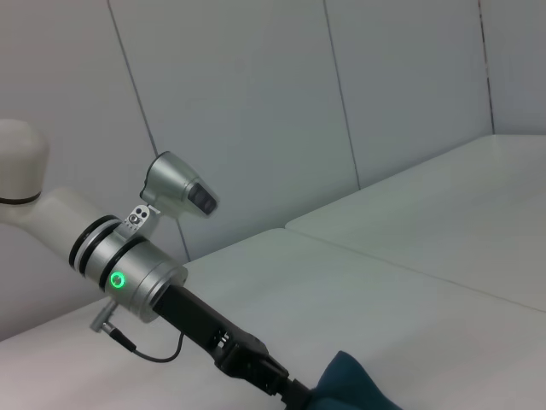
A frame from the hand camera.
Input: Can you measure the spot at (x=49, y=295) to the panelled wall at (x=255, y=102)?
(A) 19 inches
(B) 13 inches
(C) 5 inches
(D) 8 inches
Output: A
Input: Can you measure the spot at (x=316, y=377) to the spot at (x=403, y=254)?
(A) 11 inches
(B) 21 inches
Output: A
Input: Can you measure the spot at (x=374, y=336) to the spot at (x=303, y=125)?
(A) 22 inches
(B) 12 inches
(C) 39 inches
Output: A
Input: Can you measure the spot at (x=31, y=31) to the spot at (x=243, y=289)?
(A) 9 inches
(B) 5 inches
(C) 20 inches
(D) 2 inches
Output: C
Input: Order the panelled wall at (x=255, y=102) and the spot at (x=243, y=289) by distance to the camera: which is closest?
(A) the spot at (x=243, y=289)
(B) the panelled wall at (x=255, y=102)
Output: A
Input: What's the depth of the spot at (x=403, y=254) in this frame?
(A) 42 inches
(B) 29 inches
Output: B
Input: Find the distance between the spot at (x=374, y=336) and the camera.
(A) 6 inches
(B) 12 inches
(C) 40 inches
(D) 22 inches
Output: D
